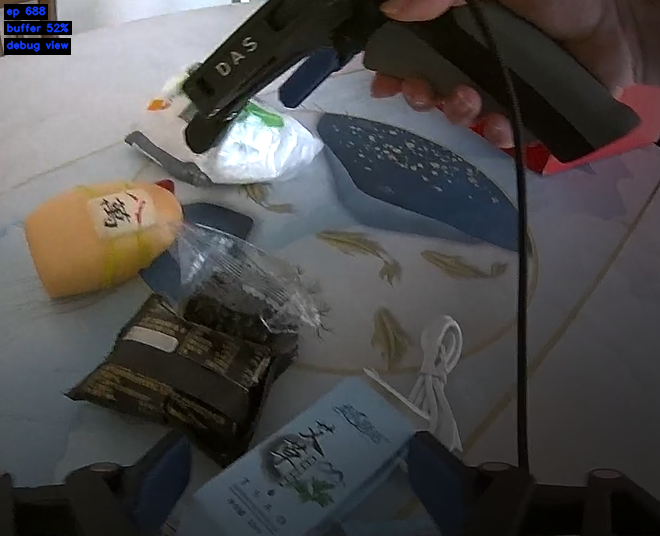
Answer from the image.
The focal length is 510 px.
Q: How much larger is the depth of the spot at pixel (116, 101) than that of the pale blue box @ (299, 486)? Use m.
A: 0.243
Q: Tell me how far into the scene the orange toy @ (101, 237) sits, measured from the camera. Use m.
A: 0.195
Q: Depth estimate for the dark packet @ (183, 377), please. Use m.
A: 0.165
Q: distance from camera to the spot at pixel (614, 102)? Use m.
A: 0.178
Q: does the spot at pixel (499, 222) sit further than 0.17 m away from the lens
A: Yes.
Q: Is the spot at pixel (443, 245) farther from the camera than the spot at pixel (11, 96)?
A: No.
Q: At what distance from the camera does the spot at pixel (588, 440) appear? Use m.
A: 0.198
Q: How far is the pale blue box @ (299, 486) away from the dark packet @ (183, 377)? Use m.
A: 0.057
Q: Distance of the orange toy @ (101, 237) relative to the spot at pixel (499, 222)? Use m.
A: 0.232
